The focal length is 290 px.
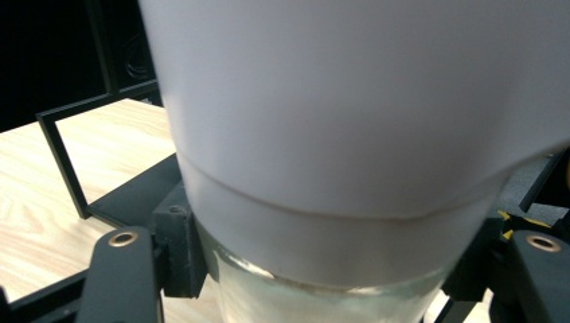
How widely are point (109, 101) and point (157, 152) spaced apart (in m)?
0.142

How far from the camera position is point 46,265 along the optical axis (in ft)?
0.880

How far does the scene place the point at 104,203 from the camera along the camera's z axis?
33.5cm

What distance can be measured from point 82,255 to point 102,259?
0.280 m

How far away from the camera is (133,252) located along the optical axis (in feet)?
0.208

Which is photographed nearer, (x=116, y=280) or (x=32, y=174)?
(x=116, y=280)

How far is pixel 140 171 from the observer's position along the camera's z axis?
40.9 cm

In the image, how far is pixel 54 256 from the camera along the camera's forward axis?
0.278 meters

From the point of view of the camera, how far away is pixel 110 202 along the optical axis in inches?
13.26

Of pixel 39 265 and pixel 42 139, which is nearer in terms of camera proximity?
pixel 39 265

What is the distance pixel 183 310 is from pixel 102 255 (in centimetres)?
21.3

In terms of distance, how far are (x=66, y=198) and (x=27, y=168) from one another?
0.340ft

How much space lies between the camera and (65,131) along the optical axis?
49.7 cm

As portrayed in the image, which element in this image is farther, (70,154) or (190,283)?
(70,154)

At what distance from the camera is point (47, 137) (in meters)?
0.293

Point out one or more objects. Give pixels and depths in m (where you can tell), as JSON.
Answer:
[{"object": "white-lidded jar", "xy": [350, 135]}, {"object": "black shelf rack", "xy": [127, 195], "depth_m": 0.350}]

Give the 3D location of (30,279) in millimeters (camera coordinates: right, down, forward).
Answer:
(-223, 104, 255)

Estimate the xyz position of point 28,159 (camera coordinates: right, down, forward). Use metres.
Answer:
(-0.366, -0.002, 0.415)
